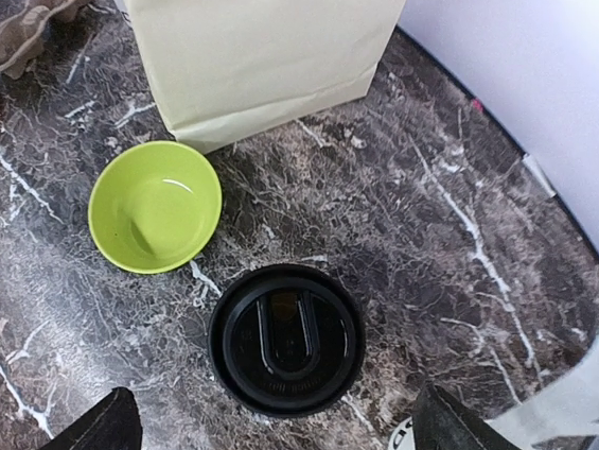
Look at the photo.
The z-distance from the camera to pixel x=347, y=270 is thirteen inches.
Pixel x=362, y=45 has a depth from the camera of eleven inches.
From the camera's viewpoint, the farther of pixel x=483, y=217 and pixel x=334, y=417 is pixel x=483, y=217.
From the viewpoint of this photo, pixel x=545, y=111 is fourteen inches away.
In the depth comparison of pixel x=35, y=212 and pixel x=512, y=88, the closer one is pixel x=35, y=212.
